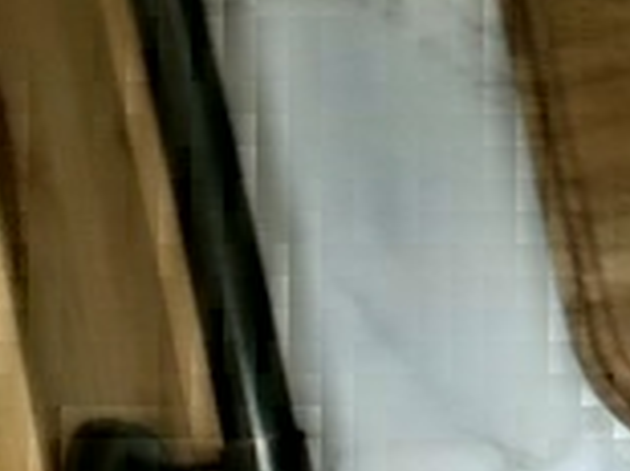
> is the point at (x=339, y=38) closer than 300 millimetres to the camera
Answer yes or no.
no
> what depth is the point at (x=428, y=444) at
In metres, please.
0.438 metres
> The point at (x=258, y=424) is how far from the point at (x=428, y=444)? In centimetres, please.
9.7 centimetres
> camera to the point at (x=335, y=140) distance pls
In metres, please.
0.459 metres
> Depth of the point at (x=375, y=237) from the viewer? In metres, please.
0.451 metres
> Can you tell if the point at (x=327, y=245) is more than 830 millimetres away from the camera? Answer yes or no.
no
